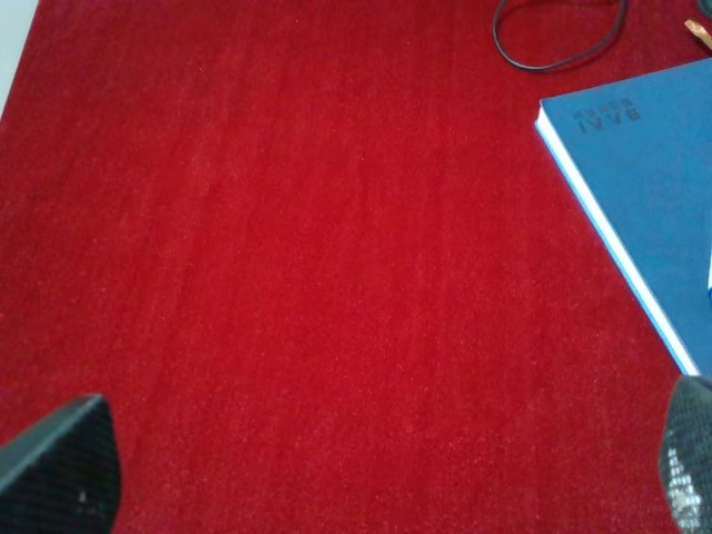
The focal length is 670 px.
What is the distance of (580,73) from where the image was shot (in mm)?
466

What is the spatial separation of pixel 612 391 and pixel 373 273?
0.144m

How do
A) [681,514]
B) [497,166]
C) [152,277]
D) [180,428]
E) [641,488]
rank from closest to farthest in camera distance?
[681,514] → [641,488] → [180,428] → [152,277] → [497,166]

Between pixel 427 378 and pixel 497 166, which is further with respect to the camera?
pixel 497 166

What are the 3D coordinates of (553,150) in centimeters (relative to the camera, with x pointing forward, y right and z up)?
(42.7, 12.4, 7.1)

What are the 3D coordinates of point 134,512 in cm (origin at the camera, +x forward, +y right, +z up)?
(33.6, -10.9, -12.2)

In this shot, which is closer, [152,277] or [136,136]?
[152,277]

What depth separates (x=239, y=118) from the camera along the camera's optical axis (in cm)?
46.1

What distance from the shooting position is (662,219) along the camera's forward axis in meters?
0.386

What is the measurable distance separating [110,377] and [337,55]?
0.885ft

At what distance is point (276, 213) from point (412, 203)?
85 millimetres

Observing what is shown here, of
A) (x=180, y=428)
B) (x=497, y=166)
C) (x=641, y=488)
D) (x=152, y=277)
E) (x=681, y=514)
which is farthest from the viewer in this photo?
(x=497, y=166)

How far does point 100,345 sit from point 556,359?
251 millimetres

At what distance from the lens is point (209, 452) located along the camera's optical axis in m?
0.349

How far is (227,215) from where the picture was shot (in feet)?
1.384

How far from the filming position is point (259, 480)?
34.0 centimetres

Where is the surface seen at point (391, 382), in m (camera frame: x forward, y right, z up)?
(0.363, 0.019, -0.064)

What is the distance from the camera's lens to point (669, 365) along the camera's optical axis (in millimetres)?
361

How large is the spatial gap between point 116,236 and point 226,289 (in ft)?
0.266

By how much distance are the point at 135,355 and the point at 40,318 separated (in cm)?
6.3

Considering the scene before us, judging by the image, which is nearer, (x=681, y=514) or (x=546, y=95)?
(x=681, y=514)

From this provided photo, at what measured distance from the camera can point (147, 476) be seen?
13.55 inches

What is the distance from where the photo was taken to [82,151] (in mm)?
453
